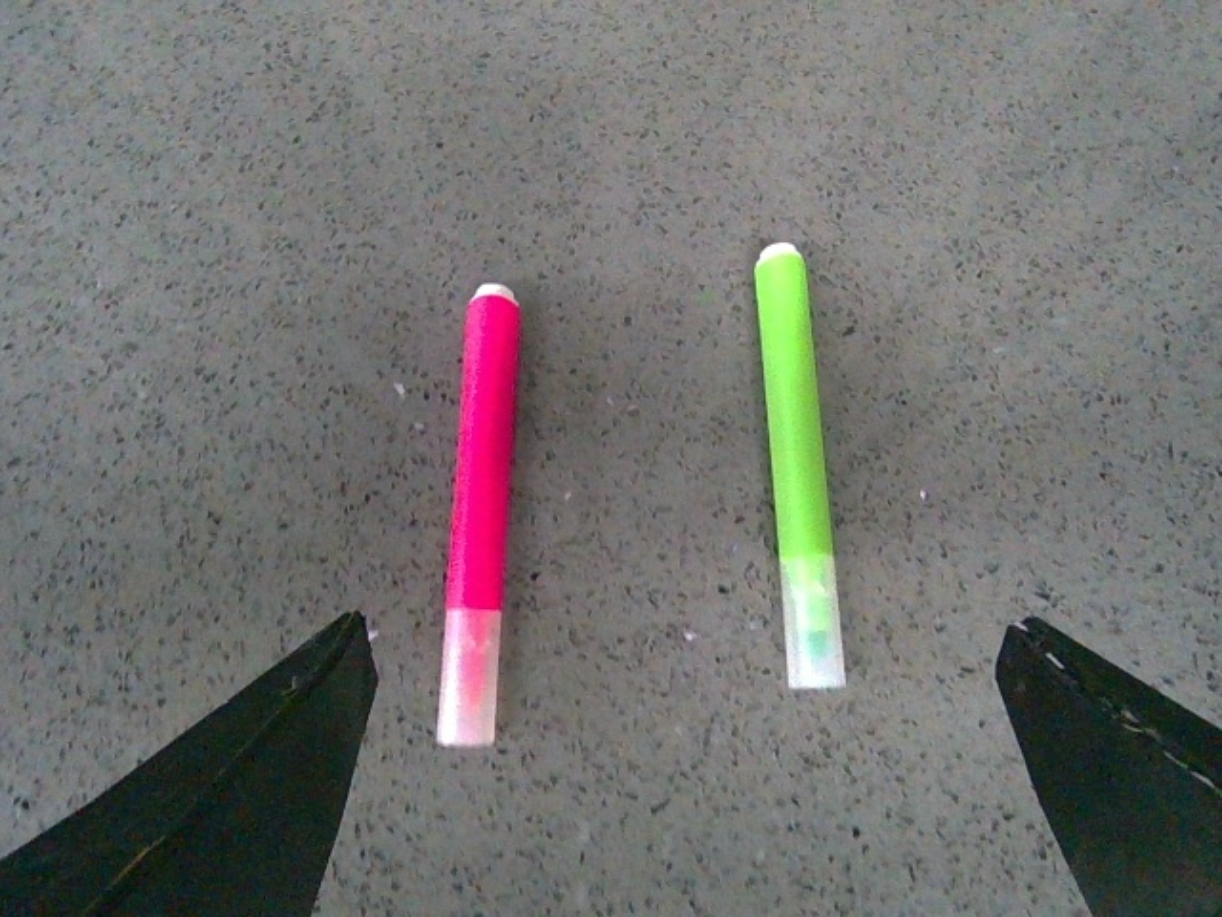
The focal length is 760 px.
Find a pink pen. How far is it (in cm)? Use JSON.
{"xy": [493, 319], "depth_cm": 22.2}
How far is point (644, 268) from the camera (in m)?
0.241
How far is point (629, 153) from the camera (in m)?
0.253
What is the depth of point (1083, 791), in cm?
8.3
